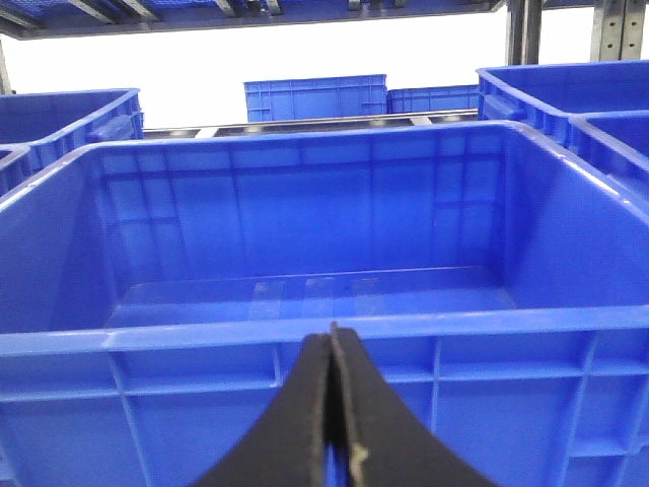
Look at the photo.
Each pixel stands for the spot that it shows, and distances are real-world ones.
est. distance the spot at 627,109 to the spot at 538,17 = 47.9 inches
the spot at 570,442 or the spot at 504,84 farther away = the spot at 504,84
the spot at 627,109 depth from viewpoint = 31.7 inches
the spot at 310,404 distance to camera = 3.2 inches
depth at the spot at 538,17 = 72.0 inches
